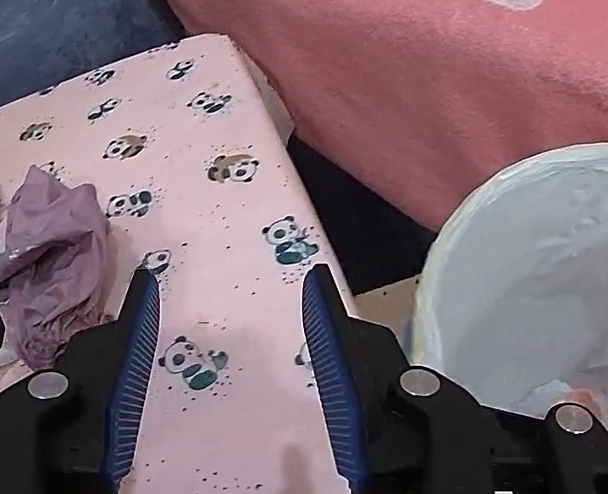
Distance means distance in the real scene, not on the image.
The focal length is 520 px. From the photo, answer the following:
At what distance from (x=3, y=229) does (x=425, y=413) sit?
1.202ft

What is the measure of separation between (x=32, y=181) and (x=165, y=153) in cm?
10.2

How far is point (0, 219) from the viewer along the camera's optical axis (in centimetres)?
35.8

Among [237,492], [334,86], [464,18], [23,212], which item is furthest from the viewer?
[334,86]

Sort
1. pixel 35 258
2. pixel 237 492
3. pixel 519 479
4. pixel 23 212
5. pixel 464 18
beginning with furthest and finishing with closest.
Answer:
1. pixel 464 18
2. pixel 23 212
3. pixel 35 258
4. pixel 237 492
5. pixel 519 479

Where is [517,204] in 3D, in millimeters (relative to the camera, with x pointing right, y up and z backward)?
(126, 21, -290)

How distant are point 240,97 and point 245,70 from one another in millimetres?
50

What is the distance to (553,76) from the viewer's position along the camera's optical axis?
1.017 ft

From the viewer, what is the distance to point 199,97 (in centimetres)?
41.1

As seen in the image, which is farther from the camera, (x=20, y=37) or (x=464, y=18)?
(x=20, y=37)

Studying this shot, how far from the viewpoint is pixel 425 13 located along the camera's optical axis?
1.199 feet

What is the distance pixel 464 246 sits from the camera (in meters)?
0.273

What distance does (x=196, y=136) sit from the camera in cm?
37.7

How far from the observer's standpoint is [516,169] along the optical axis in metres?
0.278

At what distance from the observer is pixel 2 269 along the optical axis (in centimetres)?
25.0

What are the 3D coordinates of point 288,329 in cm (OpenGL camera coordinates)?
(-0.7, -4.2, -26.4)

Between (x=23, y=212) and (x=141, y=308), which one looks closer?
(x=141, y=308)

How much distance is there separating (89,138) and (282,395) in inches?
11.09

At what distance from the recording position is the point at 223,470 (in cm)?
22.2

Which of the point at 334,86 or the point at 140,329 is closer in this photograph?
the point at 140,329

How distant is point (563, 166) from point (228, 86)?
26.9 cm

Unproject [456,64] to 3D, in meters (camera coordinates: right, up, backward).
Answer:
(0.117, 0.131, -0.365)

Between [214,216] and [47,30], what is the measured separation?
1.772 feet
